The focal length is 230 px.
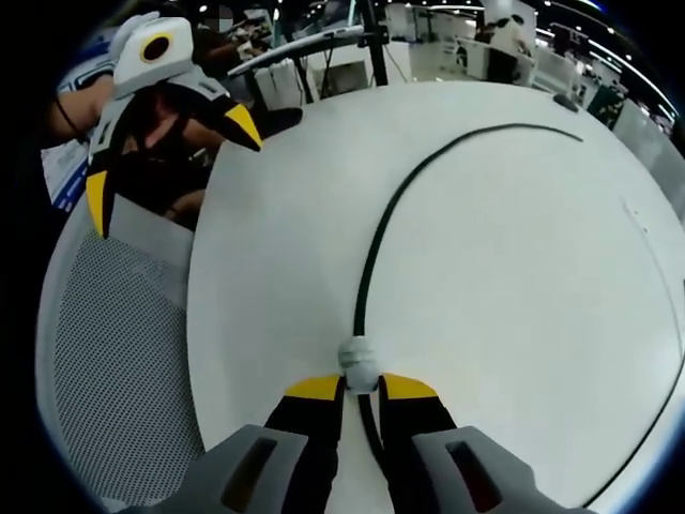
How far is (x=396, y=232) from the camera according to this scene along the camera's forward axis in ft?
0.565

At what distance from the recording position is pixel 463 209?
0.173 metres

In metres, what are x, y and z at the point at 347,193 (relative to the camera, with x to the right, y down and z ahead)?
(-0.005, -0.068, 0.204)

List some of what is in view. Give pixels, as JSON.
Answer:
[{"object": "white cable gland", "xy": [360, 364]}]

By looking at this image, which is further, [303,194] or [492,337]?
[303,194]

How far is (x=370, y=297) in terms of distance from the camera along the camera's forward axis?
5.90 inches

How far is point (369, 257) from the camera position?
0.164 m

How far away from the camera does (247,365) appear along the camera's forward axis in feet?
0.455

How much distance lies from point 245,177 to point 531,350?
0.347 m

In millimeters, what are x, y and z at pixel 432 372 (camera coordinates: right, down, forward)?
(48, 63, 119)

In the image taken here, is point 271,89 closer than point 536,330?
No

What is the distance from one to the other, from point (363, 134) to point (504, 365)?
0.288 meters

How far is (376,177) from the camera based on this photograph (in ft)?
0.685

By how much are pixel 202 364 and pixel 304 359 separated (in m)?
0.094

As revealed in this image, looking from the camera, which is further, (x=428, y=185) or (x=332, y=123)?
(x=332, y=123)

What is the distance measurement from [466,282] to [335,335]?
0.095 metres

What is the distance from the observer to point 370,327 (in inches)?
5.52

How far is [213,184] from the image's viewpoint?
10.75 inches
